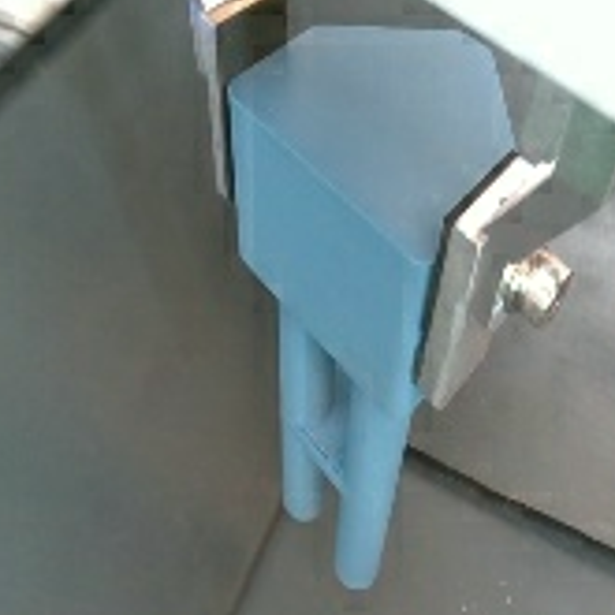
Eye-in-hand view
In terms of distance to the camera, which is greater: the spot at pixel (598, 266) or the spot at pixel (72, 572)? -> The spot at pixel (598, 266)
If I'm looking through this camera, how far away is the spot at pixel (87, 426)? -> 26.7 centimetres
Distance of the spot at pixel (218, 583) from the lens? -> 29.8 centimetres
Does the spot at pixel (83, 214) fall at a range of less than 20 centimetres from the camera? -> Nope
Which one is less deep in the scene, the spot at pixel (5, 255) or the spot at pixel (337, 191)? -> The spot at pixel (337, 191)
